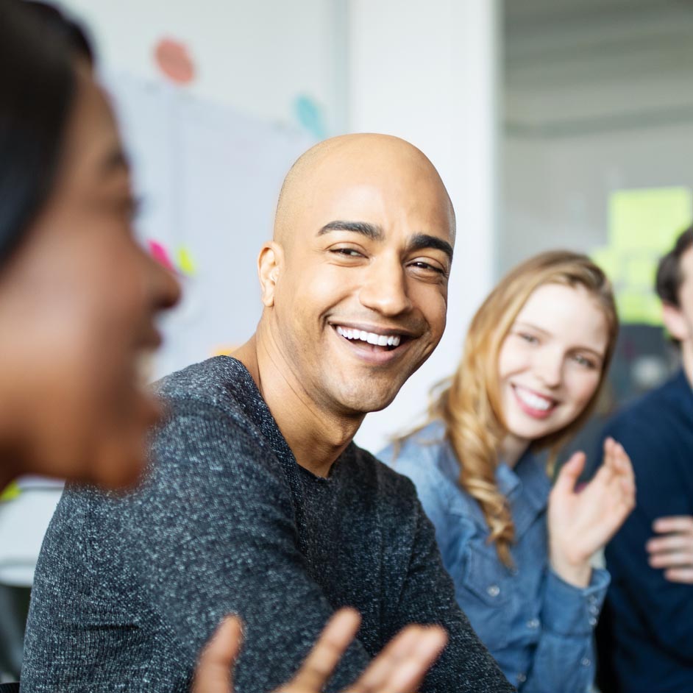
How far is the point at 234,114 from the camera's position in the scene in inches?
117

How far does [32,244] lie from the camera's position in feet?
1.66

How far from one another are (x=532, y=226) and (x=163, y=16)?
6.02 feet

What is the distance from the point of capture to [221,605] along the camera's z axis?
81 cm

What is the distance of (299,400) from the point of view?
1133mm

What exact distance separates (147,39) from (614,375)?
2.33 metres

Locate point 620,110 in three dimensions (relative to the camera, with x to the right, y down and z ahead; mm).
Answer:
(1190, -1024, 3914)

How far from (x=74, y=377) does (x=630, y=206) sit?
3.68 meters

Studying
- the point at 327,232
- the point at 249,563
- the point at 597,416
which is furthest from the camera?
the point at 597,416

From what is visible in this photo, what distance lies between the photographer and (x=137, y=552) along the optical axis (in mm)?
865

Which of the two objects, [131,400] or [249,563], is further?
[249,563]

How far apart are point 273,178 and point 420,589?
215 cm

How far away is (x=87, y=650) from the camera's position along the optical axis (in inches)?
38.8

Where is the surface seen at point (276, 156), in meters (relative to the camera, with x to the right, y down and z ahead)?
(-0.25, -0.67, 3.18)

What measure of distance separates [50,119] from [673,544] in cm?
180

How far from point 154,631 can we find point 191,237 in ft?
6.35

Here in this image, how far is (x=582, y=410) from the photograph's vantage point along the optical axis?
1956 mm

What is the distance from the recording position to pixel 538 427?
1.84m

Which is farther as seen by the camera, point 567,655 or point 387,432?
point 387,432

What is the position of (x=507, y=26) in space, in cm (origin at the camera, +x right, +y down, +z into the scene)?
(68, -136, 383)

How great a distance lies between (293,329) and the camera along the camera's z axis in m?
1.13

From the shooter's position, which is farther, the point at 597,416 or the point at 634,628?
the point at 597,416

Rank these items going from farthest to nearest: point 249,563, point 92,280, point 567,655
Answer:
1. point 567,655
2. point 249,563
3. point 92,280
